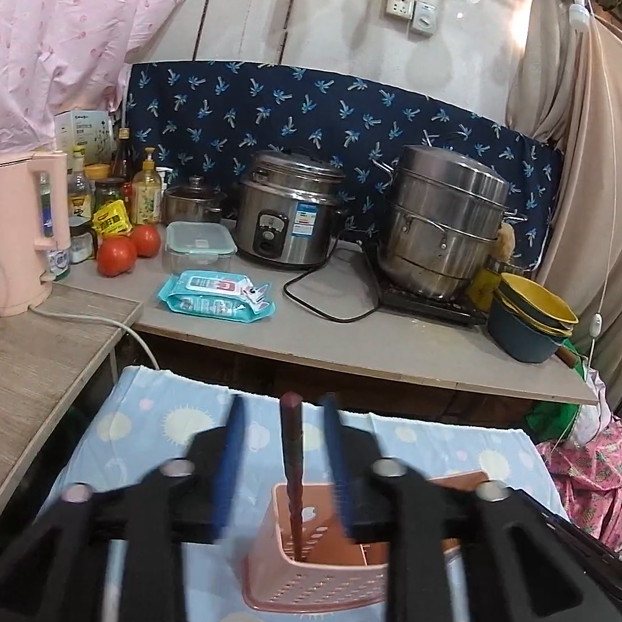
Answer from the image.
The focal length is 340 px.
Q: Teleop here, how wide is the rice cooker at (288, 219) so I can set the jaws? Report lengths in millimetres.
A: 249 millimetres
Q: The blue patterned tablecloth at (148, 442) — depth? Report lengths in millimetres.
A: 355 millimetres
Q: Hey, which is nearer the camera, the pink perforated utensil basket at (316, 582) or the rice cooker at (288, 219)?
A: the pink perforated utensil basket
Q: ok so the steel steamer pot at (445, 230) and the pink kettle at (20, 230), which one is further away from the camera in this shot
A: the steel steamer pot
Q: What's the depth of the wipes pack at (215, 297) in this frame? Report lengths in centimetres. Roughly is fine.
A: 58 centimetres
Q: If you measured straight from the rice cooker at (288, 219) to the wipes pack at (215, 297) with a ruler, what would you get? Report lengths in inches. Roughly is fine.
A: 11 inches
